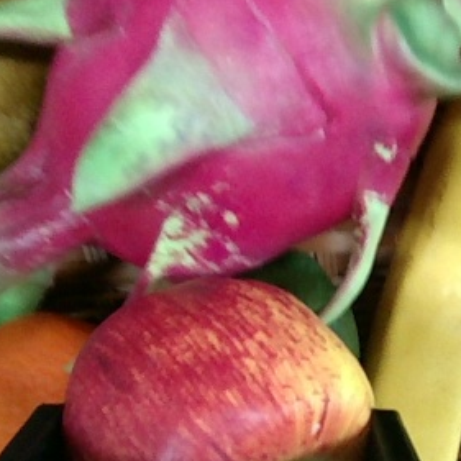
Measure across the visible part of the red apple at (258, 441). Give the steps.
Actual size ≈ 6.6 cm
Endpoints: (68, 441), (365, 441)
Size in pixels = 365 − 68 = 297 px
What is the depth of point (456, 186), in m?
0.211
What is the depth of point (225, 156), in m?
0.145
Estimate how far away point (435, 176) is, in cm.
21.4
